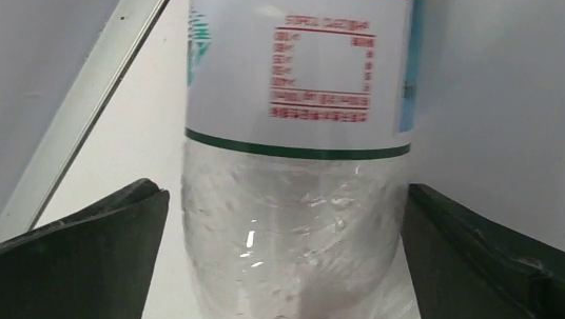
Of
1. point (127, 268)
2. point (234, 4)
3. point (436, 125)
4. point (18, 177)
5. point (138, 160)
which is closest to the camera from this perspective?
point (234, 4)

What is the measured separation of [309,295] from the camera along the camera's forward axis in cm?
11.7

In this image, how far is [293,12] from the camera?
0.313 feet

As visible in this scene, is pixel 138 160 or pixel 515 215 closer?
pixel 515 215

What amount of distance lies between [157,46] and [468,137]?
4.82 inches

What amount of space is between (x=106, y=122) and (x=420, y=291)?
0.14 meters

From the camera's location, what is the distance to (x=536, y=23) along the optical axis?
0.13m

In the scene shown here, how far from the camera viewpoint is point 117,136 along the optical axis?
0.645 feet

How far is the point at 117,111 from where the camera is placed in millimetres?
195

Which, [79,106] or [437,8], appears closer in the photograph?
[437,8]

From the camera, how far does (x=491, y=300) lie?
87mm

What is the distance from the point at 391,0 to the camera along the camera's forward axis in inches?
3.91

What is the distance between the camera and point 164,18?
0.588 feet

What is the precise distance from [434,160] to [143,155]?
0.12m

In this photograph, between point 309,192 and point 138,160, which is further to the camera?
point 138,160

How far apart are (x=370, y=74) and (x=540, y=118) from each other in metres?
0.06

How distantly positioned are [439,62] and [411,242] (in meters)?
0.06

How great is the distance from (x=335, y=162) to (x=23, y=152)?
0.18 metres

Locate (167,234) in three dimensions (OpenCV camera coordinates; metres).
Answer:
(-0.048, 0.031, 0.193)

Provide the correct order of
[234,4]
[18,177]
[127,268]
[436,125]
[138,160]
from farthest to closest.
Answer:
[18,177]
[138,160]
[436,125]
[127,268]
[234,4]

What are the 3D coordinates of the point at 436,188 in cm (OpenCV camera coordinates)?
(5.0, 0.9, 14.6)

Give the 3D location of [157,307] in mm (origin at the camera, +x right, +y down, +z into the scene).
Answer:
(-54, 64, 201)

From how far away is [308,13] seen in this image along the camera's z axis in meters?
0.10
